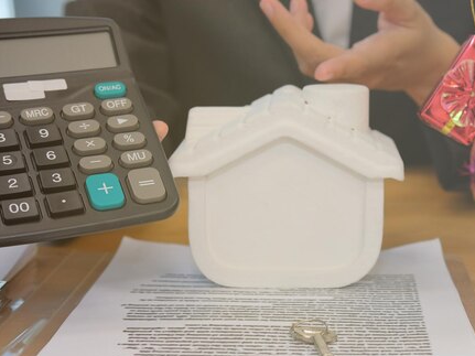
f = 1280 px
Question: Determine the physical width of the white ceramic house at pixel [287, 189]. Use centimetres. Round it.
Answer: 12cm

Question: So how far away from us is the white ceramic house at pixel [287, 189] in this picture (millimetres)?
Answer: 713mm

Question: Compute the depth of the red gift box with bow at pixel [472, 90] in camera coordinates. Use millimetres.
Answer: 737mm

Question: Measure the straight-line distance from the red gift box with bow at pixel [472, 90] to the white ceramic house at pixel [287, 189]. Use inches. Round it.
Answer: 5in

